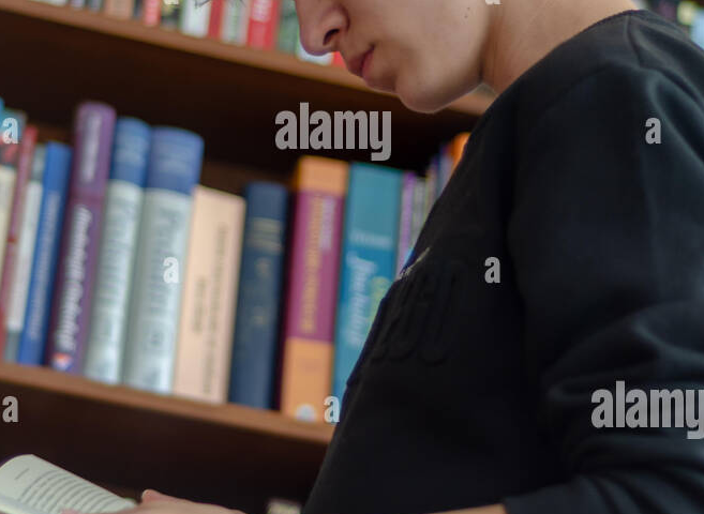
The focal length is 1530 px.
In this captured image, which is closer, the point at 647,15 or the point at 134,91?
the point at 647,15

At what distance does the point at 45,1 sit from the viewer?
5.64ft

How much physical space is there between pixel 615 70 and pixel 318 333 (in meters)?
0.98

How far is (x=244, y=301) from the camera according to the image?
1.76 meters

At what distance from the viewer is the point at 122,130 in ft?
5.75

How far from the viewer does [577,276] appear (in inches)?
29.4

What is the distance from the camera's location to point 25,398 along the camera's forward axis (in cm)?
166

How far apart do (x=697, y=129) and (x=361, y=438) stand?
0.82ft

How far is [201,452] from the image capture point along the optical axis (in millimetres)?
1785

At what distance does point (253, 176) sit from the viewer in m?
2.05

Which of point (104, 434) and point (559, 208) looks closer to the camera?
point (559, 208)

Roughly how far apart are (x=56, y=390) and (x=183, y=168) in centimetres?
31

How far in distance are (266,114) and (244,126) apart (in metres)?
0.05

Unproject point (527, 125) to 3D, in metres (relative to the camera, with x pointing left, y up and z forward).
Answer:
(-0.10, 0.07, 0.83)

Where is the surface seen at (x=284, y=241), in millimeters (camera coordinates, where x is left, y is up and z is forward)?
(79, 18, 1795)

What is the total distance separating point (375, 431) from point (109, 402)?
2.74ft

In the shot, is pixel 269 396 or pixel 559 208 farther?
pixel 269 396

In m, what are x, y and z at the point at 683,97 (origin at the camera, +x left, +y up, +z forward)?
(-0.17, 0.08, 0.80)

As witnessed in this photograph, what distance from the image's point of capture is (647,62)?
0.82m

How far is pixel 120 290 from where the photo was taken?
1700 mm

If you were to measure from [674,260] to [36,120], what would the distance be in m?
1.36
